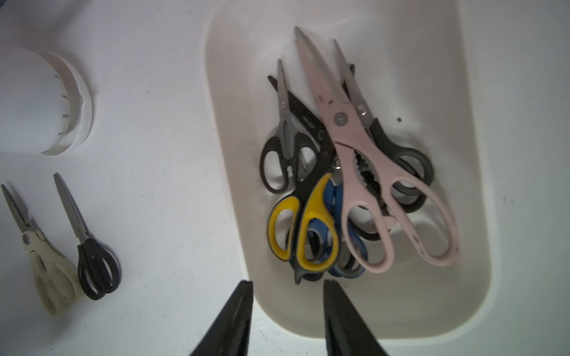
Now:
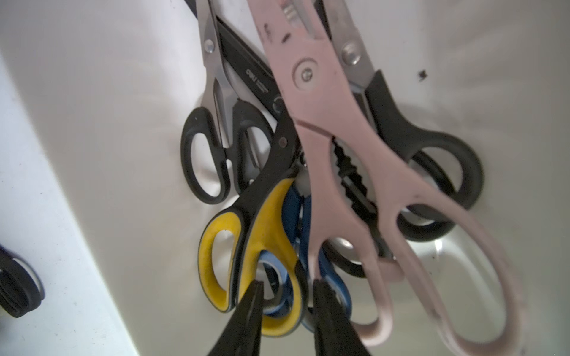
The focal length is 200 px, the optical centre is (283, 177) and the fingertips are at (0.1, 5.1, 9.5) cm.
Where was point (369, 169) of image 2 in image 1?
[374, 164]
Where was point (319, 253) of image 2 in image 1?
[349, 213]
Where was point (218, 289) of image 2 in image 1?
[280, 249]
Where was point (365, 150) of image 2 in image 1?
[371, 155]
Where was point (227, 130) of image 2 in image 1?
[290, 149]
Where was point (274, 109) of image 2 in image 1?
[318, 137]
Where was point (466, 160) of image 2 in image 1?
[424, 162]
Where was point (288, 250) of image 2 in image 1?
[331, 214]
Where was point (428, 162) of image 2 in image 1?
[405, 164]
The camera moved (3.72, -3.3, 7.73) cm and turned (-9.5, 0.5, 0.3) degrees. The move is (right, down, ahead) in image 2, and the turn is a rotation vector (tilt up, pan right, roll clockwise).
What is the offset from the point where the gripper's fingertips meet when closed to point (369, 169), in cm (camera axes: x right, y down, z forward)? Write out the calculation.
Same point in image 1: (374, 164)
Lens distortion: small
Without the rotation = (374, 164) rotated by (9.5, -0.5, -0.3) degrees = (374, 130)
Disparity in y = 130 - 169 = -39 px
Pixels from centre = 130 - 177 = -47 px
Depth = (focal length * move down - pixels from centre * move ahead) / disparity = (200 * (-3.3) - (-47) * 7.73) / (-39) = (-660 - (-363.31)) / (-39) = -296.69 / (-39) = 7.6 cm
Right of the camera = (x - centre x) * depth / focal length = (369 - 283) * 7.6 / 200 = 3.3 cm
Down from the camera = (y - centre y) * depth / focal length = (169 - 177) * 7.6 / 200 = -0.3 cm
From the fingertips = (right, down, depth) - fingertips = (3.3, -0.3, 7.6) - (0.1, 5.1, 9.5) = (3.2, -5.4, -1.9) cm
Would closing now pinch that exact spot? no
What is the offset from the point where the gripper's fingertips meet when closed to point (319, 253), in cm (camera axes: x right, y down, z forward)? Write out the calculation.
Same point in image 1: (349, 213)
Lens distortion: small
Without the rotation = (349, 213) rotated by (9.5, -0.5, -0.3) degrees = (346, 179)
Disparity in y = 179 - 253 = -74 px
Pixels from centre = 179 - 177 = 2 px
Depth = (focal length * move down - pixels from centre * move ahead) / disparity = (200 * (-3.3) - 2 * 7.73) / (-74) = (-660 - 15.46) / (-74) = -675.46 / (-74) = 9.1 cm
Right of the camera ≈ 1.7 cm
Down from the camera ≈ 3.3 cm
From the fingertips = (right, down, depth) - fingertips = (1.7, 3.3, 9.1) - (0.1, 5.1, 9.5) = (1.6, -1.8, -0.4) cm
Would closing now pinch that exact spot? maybe
